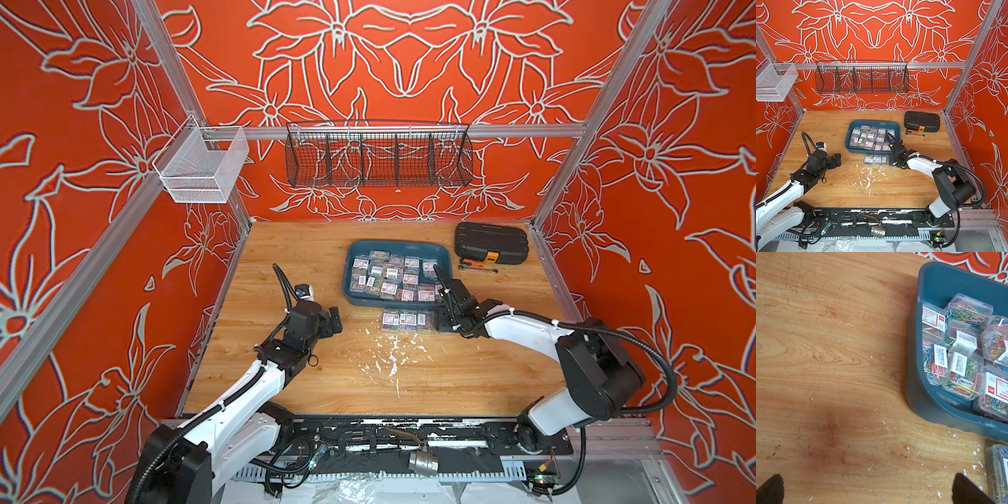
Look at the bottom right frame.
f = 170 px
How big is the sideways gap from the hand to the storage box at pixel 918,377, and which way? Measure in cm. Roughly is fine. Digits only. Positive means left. -5
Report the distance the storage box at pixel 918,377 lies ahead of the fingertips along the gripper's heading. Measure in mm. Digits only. 96
